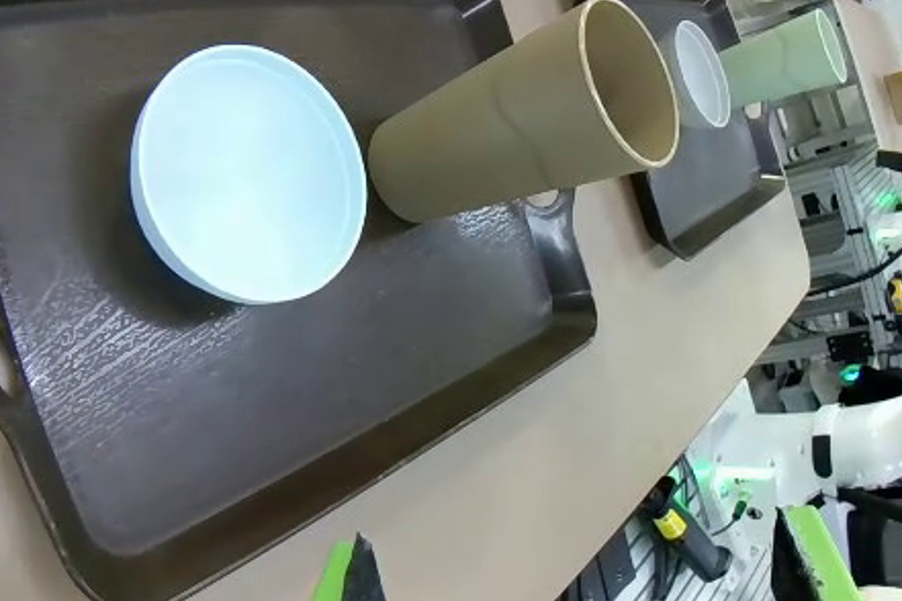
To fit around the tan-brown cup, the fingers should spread 0.071 m.
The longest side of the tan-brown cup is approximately 0.167 m.
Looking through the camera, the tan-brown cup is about 0.318 m away.
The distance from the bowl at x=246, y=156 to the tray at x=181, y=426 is 0.124 m.
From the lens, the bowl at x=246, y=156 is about 0.310 m away.
